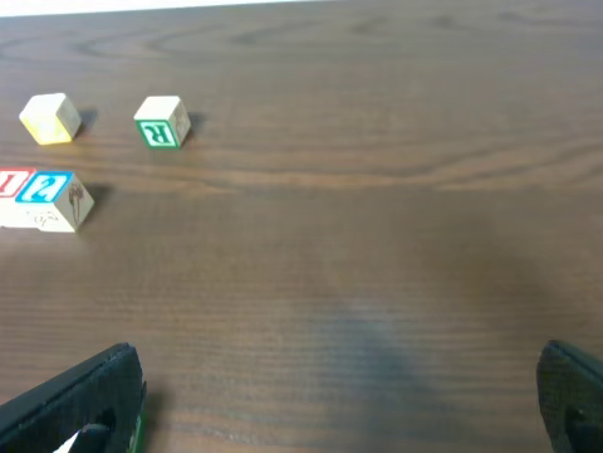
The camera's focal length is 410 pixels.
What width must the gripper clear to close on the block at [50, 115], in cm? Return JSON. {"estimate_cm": 4}
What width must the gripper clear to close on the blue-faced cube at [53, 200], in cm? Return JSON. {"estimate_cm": 4}
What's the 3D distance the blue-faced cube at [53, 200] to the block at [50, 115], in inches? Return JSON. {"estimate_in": 4}
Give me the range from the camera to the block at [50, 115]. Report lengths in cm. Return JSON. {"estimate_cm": 33}
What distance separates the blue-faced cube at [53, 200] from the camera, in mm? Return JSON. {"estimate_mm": 265}
